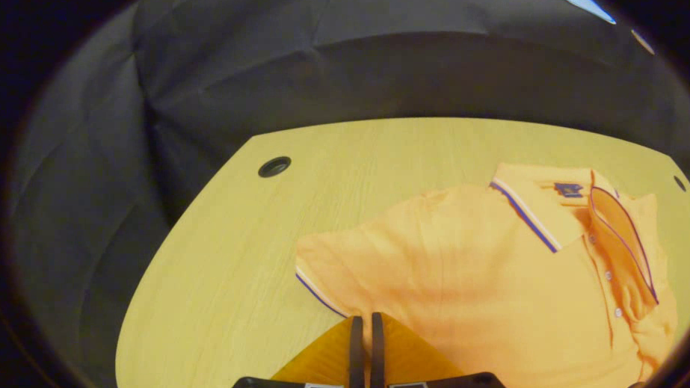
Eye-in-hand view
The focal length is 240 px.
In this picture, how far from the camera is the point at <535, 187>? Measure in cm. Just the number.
19.9
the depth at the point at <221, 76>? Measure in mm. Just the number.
451
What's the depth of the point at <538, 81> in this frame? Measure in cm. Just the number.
29.5
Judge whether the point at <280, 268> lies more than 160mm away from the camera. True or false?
true
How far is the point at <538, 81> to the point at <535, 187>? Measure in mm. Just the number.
309
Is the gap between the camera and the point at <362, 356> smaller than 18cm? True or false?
true
